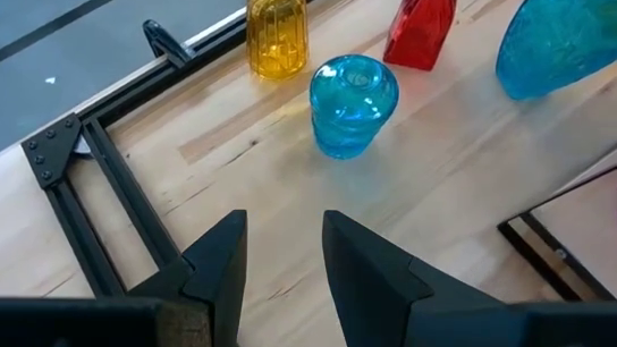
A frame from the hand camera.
For alignment with the black frame rail at column 51, row 147, would you move the gripper left or right?
Options: right | left
left
Tell me the along-axis distance from the gripper's tips to the black frame rail at column 51, row 147.
Options: 241 millimeters | 411 millimeters
241 millimeters
how far r the fingers from the yellow vase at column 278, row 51
Options: 485 millimeters | 162 millimeters | 280 millimeters | 837 millimeters
280 millimeters
